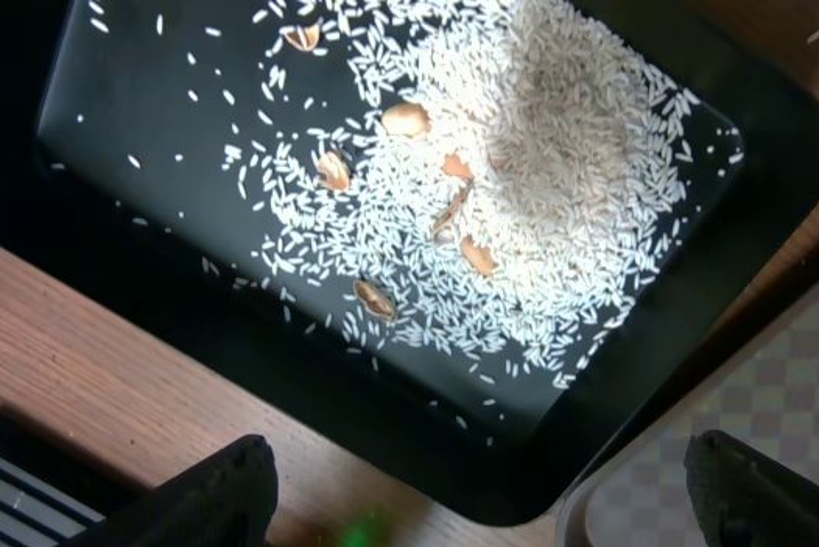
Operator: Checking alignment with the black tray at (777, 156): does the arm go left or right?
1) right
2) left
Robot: 1
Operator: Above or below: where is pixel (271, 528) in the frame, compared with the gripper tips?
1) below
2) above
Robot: 1
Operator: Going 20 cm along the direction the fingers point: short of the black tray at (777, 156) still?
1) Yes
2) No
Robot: 2
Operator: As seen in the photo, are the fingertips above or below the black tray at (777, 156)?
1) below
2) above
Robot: 1
